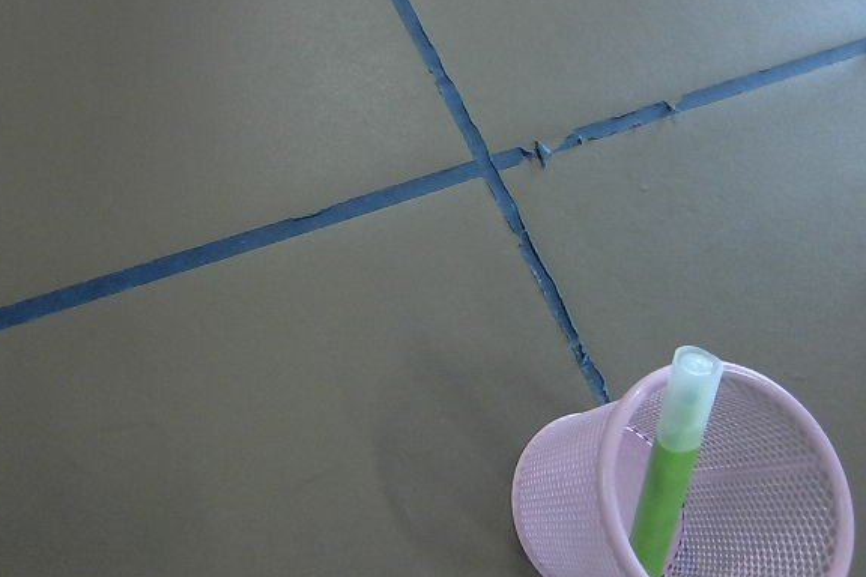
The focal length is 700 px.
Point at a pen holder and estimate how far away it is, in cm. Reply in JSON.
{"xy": [766, 532], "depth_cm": 26.2}
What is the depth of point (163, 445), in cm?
29.8
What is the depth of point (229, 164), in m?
0.351
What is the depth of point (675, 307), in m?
0.364
